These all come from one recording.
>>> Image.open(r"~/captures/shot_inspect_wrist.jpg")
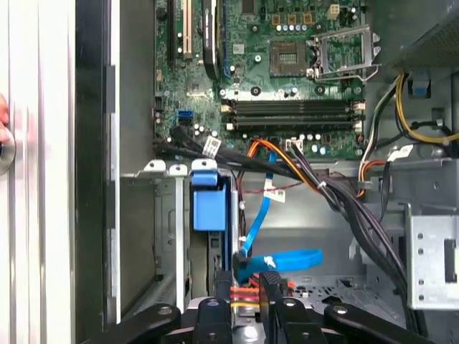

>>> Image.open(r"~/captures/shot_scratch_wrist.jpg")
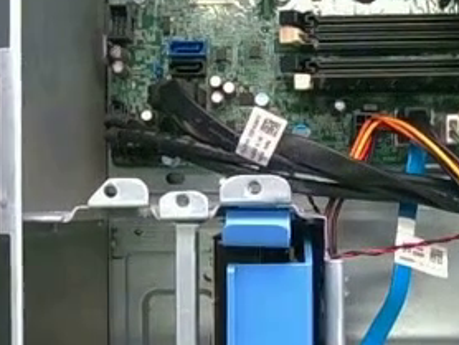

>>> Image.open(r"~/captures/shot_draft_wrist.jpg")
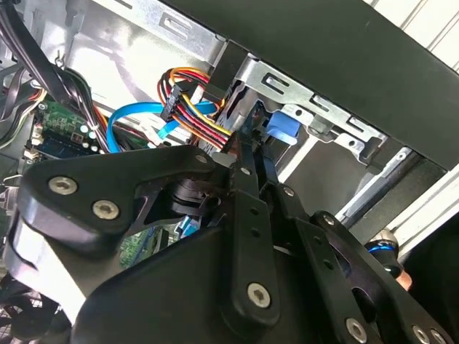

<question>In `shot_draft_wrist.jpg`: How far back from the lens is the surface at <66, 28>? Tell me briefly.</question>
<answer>The distance between the lens and the surface at <66, 28> is 0.207 m.</answer>
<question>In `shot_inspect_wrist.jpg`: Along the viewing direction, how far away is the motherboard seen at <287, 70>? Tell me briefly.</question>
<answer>The depth of the motherboard seen at <287, 70> is 0.334 m.</answer>
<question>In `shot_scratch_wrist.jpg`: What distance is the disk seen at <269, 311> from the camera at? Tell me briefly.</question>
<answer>The range from the camera to the disk seen at <269, 311> is 0.162 m.</answer>
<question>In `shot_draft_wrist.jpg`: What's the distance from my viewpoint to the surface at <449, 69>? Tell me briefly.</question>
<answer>The distance from the camera to the surface at <449, 69> is 0.122 m.</answer>
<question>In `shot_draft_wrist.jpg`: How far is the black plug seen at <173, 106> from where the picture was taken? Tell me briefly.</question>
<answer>The z-distance from the camera to the black plug seen at <173, 106> is 0.152 m.</answer>
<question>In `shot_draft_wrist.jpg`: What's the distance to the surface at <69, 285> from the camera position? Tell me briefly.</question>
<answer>The estimated depth of the surface at <69, 285> from the camera is 0.061 m.</answer>
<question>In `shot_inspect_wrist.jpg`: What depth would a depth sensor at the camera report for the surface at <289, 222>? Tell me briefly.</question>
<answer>In camera coordinates, the surface at <289, 222> has a depth of 0.350 m.</answer>
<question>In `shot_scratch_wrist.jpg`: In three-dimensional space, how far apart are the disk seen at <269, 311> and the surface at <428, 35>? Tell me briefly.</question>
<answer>The 3D distance between the disk seen at <269, 311> and the surface at <428, 35> comes to 0.179 m.</answer>
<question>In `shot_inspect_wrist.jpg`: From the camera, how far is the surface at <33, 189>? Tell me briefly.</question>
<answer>The surface at <33, 189> lies at roughly 0.367 m from the camera.</answer>
